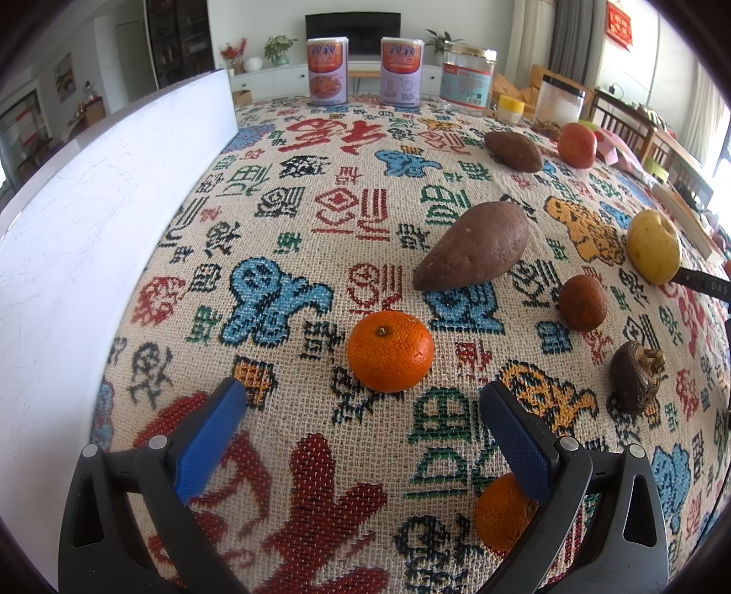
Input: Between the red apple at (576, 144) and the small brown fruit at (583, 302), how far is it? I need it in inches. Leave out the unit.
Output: 11.8
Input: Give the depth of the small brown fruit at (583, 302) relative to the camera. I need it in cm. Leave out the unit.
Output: 11.4
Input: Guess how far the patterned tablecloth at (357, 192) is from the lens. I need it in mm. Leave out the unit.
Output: 201
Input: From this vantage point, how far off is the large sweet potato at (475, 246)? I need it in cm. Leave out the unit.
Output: 12.4
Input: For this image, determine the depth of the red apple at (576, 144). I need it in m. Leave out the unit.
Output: 0.247
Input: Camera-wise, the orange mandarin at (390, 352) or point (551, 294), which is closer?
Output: orange mandarin at (390, 352)
